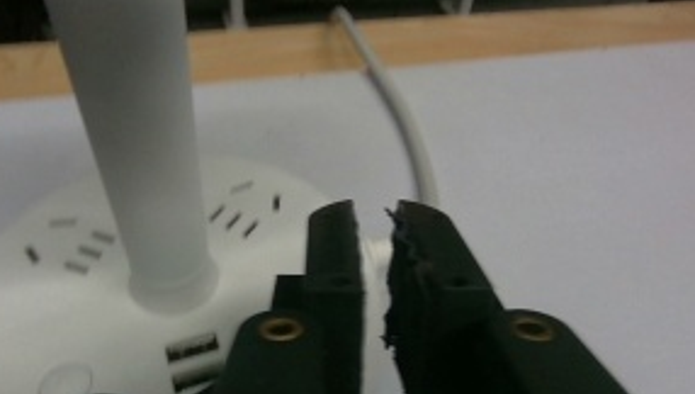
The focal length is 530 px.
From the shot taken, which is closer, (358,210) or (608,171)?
(358,210)

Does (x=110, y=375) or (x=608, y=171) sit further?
(x=608, y=171)

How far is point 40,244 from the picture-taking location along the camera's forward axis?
14.4 centimetres

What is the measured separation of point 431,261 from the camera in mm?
81

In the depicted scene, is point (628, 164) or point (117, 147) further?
point (628, 164)

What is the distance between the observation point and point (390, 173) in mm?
228

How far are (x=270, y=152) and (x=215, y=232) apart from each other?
81 millimetres

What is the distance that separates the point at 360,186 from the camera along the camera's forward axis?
0.221 meters

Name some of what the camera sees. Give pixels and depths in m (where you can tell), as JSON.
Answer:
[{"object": "white cable", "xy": [394, 93]}, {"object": "upright stem", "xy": [134, 120], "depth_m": 0.098}]

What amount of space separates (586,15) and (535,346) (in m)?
0.411

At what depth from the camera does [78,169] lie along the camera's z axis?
0.211 metres

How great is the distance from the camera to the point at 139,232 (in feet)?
0.384

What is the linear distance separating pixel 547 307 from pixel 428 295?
0.412 feet

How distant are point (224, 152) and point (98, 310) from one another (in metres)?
0.108

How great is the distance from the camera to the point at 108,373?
119 millimetres

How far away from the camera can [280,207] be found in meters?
0.166

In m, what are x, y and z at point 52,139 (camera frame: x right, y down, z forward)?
(-0.128, -0.025, 0.222)

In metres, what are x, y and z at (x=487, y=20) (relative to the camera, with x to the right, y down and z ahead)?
(0.100, -0.126, 0.390)
